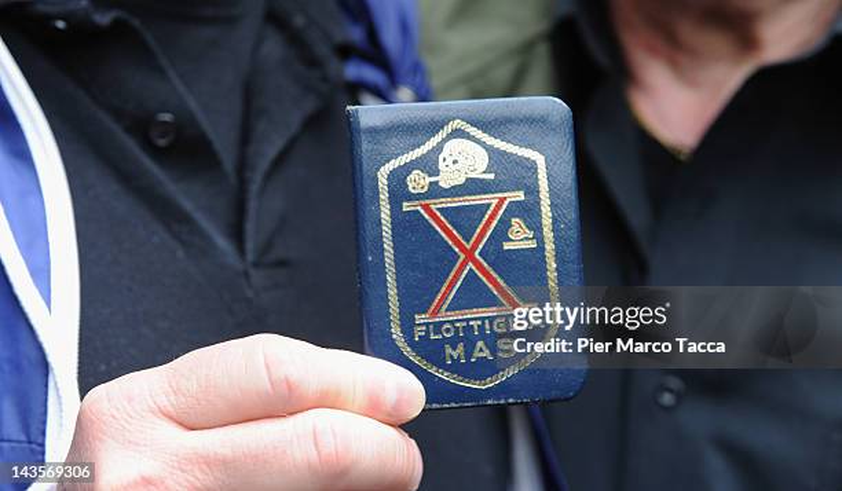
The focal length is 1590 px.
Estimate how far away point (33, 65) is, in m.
0.611
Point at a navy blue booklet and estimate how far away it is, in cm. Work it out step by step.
Pixel: (469, 244)
Endpoints: (450, 103), (486, 403)
Size in pixels = sqrt((486 - 450)^2 + (403 - 103)^2) = 302 px
Physical size ≈ 10.3 cm
Distance = focal length * physical size / size in pixels = 1590 * 10.3 / 302 = 54.2 cm
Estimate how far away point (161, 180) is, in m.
0.626
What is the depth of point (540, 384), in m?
0.554
